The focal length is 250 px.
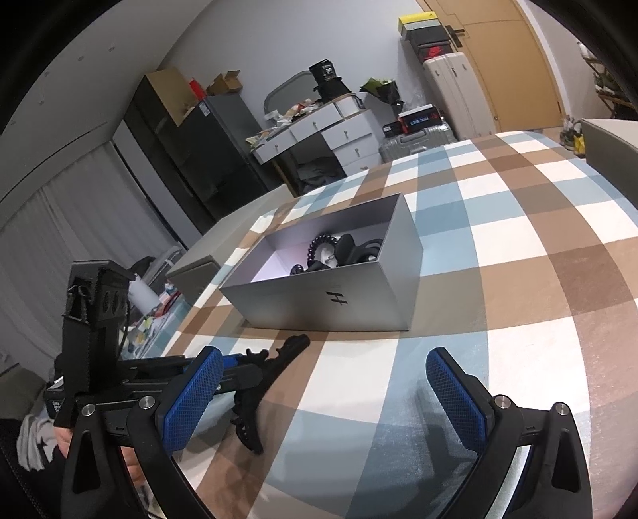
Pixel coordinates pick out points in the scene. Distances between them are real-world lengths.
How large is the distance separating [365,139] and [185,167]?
187.4 centimetres

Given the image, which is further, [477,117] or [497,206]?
[477,117]

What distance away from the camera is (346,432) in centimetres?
12.9

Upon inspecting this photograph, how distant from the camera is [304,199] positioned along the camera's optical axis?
2.014ft

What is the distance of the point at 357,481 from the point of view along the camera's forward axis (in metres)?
0.100

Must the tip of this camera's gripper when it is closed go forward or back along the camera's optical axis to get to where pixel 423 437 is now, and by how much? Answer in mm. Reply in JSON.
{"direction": "back", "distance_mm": 25}

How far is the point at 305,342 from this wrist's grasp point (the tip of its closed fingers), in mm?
83

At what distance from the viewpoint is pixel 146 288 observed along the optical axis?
3.474ft

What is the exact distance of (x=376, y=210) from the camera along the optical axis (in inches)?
8.50

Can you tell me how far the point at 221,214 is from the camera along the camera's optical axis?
243.3 centimetres

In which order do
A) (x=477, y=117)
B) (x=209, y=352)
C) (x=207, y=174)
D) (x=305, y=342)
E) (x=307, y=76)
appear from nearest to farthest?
1. (x=209, y=352)
2. (x=305, y=342)
3. (x=477, y=117)
4. (x=307, y=76)
5. (x=207, y=174)

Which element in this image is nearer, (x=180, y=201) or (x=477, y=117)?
(x=477, y=117)

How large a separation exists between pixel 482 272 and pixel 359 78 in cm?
208.1

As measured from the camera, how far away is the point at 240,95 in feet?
5.974

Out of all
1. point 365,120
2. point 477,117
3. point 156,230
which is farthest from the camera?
point 156,230

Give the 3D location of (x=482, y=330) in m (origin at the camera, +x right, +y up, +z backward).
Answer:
(0.100, -0.034, -0.133)

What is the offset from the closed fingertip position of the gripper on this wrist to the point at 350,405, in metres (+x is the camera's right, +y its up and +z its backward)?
(0.014, -0.046, -0.015)

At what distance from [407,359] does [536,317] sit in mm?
93

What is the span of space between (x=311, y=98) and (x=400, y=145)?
1.015 m

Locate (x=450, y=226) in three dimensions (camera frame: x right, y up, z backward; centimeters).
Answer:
(12.9, 5.4, -22.9)

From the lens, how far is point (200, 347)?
0.305m

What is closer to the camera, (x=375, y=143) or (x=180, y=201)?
(x=375, y=143)

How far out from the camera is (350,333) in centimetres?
19.4

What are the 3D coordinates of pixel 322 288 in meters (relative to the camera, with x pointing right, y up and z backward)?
(-0.003, -0.007, -0.169)

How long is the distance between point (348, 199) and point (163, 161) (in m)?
2.763

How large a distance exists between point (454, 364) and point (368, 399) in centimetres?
7.2

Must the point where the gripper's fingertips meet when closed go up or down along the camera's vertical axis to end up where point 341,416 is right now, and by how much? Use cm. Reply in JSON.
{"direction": "down", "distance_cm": 5.3}
